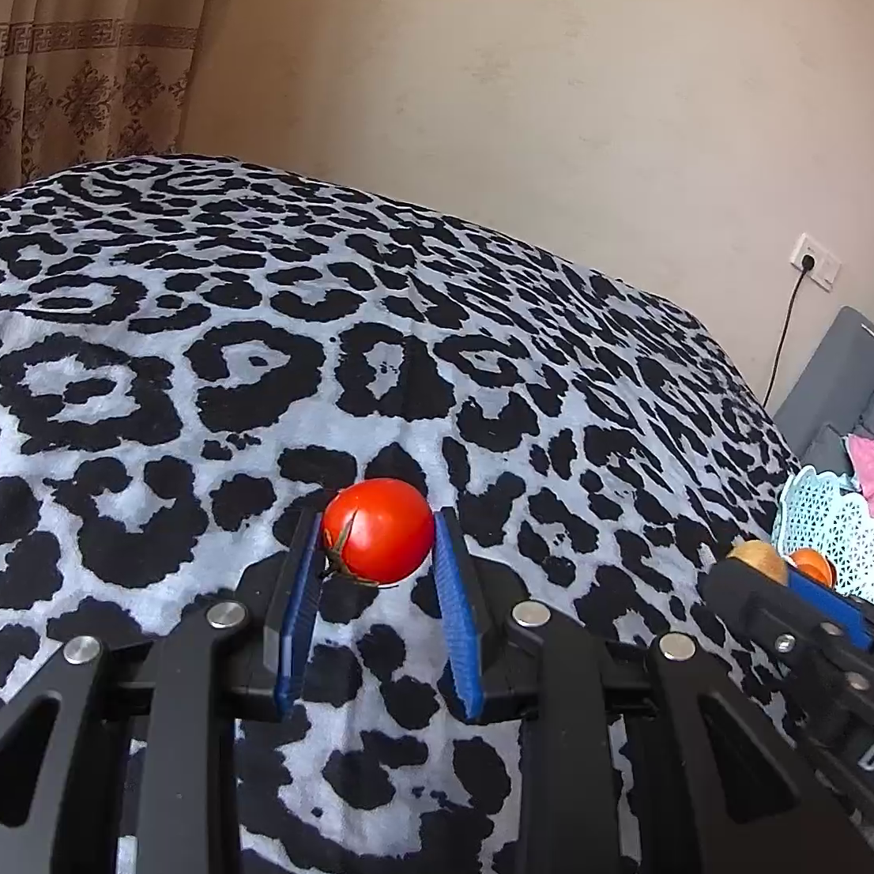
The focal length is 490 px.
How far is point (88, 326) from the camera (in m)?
0.212
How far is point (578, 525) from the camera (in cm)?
22.1
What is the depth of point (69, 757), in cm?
4.2
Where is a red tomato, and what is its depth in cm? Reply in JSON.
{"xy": [376, 526], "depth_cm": 10.9}
